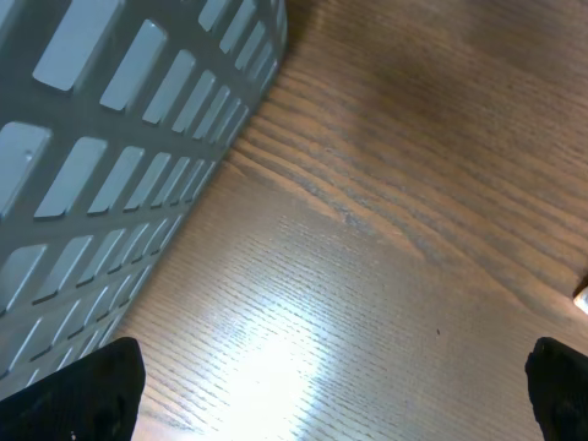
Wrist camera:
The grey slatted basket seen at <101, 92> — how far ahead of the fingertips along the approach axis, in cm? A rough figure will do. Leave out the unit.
5
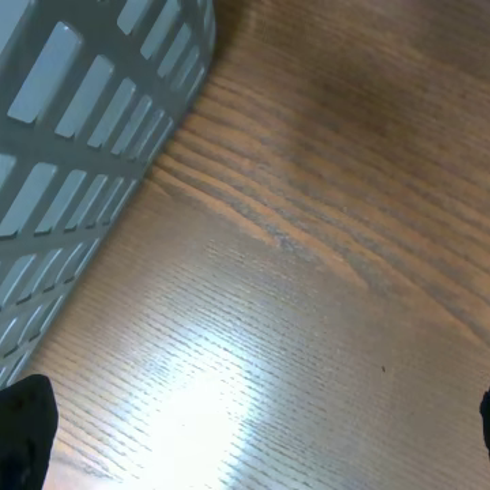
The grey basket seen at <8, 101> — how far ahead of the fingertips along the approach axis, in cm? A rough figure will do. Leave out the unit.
5
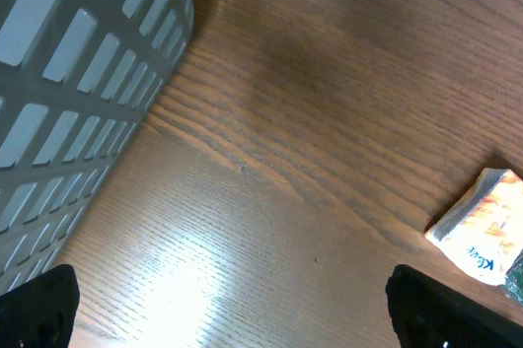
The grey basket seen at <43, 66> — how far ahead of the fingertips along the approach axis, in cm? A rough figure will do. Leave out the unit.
5
